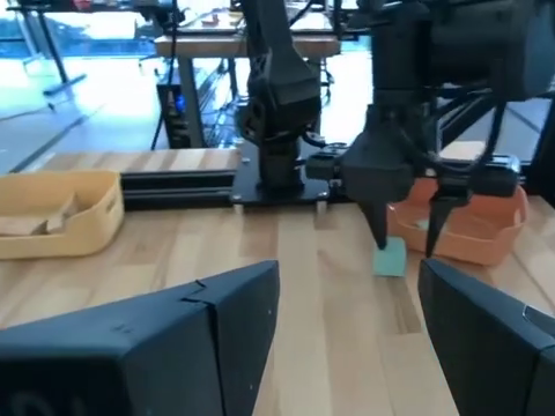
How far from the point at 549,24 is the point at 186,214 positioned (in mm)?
418

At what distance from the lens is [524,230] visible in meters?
0.424

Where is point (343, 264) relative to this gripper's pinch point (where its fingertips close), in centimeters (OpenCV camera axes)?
(5.1, 4.0, 29.0)

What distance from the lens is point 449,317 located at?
8.1 cm

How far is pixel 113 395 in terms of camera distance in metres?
0.038

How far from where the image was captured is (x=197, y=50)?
1.577m

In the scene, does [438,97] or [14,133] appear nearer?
[438,97]

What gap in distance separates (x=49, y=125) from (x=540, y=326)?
3644 millimetres

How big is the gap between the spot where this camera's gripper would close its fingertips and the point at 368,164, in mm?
176

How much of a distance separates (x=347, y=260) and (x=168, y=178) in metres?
0.287

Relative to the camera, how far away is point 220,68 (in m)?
2.590

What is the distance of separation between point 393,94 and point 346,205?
225 millimetres

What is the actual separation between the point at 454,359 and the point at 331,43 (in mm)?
1657

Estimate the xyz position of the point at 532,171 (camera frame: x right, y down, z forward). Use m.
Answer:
(0.347, -0.050, 0.476)

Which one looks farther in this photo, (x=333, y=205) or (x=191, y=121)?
(x=191, y=121)

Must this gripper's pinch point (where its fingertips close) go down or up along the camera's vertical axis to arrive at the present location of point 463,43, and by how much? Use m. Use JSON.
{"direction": "up", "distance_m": 0.127}

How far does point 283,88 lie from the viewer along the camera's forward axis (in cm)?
41.8

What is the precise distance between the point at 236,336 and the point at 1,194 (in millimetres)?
518

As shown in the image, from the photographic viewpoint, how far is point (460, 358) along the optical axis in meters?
0.077

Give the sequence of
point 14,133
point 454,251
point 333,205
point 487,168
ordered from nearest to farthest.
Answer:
point 487,168 → point 454,251 → point 333,205 → point 14,133

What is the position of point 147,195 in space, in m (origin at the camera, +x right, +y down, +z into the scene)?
(-0.168, -0.016, 0.507)

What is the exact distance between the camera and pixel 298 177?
499 mm

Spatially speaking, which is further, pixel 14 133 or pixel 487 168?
pixel 14 133

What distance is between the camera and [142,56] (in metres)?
4.125

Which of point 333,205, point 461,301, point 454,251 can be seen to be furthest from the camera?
point 333,205

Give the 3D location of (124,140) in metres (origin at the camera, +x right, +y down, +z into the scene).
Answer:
(-1.087, -0.484, 2.798)

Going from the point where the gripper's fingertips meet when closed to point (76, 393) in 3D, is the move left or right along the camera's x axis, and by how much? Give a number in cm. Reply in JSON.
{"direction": "left", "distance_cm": 4.0}
